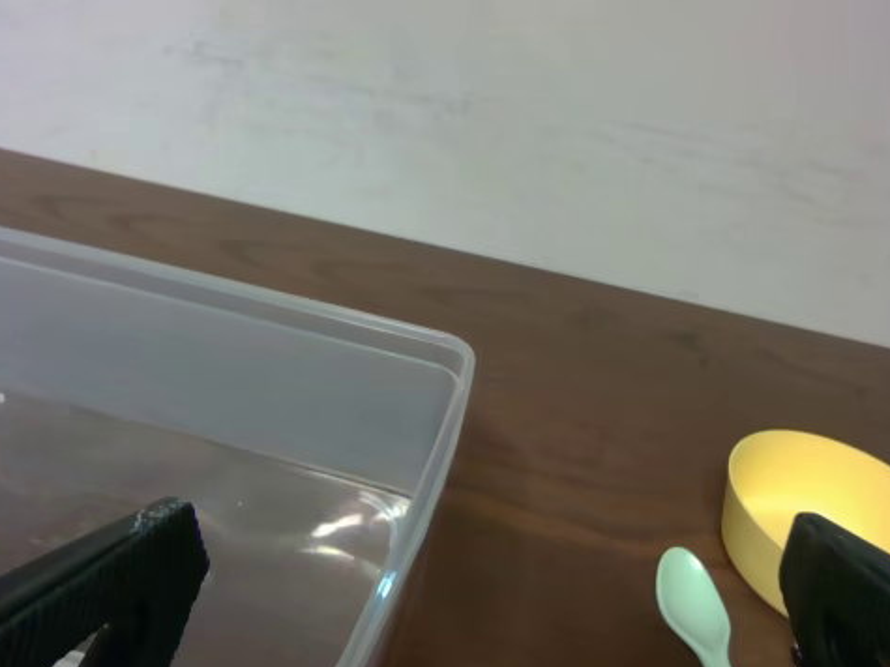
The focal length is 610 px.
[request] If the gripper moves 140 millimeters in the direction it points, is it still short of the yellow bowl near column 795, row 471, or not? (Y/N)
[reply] Y
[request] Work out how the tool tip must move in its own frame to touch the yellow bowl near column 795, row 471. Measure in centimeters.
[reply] right 18.4, down 15.2 and forward 22.4
